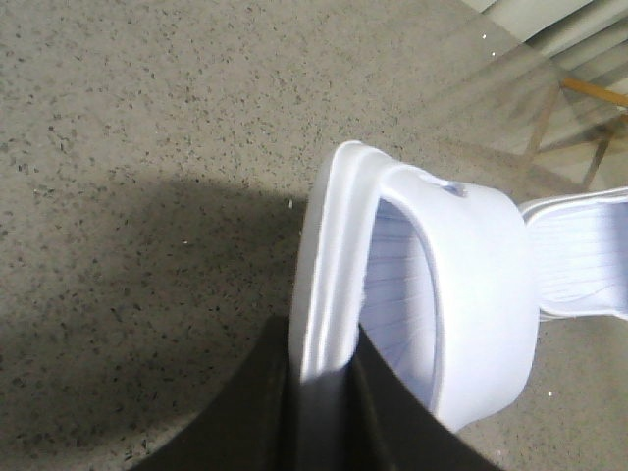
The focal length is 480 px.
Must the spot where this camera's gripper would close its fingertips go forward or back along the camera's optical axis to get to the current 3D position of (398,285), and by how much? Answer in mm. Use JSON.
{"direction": "forward", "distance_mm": 34}

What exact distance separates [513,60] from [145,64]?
2.109ft

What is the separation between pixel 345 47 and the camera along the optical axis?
398mm

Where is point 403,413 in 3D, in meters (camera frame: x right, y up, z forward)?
(0.014, -0.031, 0.076)

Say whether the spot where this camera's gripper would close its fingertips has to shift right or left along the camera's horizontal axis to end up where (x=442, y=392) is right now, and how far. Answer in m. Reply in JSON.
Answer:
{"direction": "right", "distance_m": 0.034}

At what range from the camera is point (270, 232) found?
26.8cm

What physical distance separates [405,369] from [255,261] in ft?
0.403

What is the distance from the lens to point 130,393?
18.9 centimetres

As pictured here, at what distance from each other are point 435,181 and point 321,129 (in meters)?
0.200

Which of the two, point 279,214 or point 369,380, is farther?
point 279,214

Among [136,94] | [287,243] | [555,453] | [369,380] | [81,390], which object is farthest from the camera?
[555,453]

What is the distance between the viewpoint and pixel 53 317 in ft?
0.589

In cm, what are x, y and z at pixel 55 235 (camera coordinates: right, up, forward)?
(-10.1, -0.8, 19.0)

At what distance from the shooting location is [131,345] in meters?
0.195

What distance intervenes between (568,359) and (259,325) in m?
0.396

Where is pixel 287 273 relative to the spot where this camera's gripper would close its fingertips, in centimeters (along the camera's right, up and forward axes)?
(-1.5, 0.1, 15.1)

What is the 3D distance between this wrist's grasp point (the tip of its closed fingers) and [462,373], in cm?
4.4

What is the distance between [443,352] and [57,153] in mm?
170

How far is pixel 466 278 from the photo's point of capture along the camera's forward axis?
13.4 cm

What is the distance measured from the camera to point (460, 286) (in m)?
0.131

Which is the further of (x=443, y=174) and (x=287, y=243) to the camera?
(x=443, y=174)

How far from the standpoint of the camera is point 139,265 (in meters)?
0.209

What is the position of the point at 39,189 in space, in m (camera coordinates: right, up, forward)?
(-0.108, 0.010, 0.192)

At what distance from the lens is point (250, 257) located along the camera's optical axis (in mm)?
253

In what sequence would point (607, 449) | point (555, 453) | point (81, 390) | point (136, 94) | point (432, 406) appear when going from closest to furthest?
point (432, 406), point (81, 390), point (136, 94), point (555, 453), point (607, 449)

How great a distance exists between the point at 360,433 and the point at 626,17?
1051 mm

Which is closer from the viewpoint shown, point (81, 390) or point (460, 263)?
point (460, 263)
